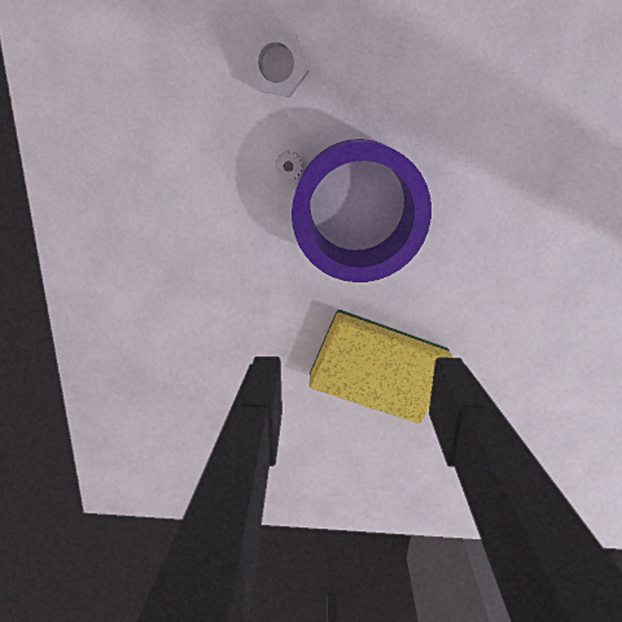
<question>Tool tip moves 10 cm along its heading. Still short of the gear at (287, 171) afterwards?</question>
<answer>Yep</answer>
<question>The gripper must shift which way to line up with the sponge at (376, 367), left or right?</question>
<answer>right</answer>
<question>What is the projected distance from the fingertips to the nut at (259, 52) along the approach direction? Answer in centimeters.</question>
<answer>25.1</answer>
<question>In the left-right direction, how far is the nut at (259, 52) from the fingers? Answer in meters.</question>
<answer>left 0.050</answer>
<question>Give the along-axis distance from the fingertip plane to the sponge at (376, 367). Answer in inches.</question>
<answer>9.6</answer>
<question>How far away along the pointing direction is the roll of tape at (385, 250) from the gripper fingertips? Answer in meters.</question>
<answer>0.243</answer>
